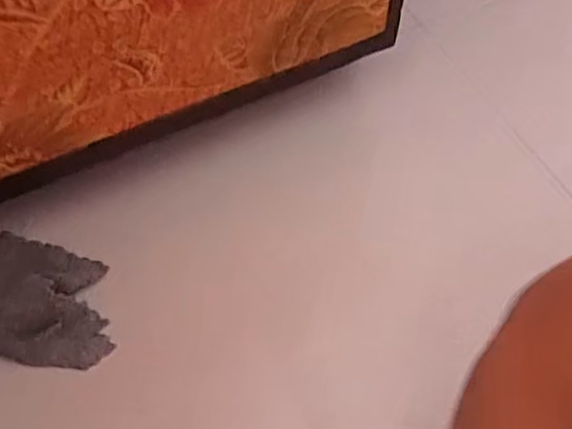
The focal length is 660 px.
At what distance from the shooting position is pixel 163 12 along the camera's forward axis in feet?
1.817

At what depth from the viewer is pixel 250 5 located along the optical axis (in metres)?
0.595

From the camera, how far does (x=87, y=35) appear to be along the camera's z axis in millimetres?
536

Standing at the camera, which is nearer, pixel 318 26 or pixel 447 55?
pixel 318 26

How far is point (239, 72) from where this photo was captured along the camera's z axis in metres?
0.644

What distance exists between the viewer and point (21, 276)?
0.657 m

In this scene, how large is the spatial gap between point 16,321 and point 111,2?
0.299 metres

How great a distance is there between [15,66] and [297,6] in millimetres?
251

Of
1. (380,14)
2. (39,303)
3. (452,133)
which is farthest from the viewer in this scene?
(452,133)

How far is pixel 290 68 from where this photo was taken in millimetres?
681

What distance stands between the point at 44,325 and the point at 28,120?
190 millimetres

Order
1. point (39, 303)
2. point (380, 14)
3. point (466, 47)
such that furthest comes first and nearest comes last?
1. point (466, 47)
2. point (380, 14)
3. point (39, 303)

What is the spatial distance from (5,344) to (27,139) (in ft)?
0.616

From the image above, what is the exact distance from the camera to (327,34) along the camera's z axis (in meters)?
0.669

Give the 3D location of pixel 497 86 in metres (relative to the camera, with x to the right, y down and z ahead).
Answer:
(0.307, -0.184, 0.960)

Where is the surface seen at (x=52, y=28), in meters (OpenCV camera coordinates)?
(-0.176, -0.139, 0.517)

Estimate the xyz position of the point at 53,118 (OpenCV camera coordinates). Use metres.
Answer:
(-0.200, -0.082, 0.586)

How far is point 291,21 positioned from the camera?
24.89 inches

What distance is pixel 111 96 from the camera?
23.40 inches

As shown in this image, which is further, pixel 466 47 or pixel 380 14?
pixel 466 47

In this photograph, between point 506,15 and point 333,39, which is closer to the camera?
point 333,39

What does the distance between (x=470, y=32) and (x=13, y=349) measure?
682 mm

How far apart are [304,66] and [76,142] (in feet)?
0.790
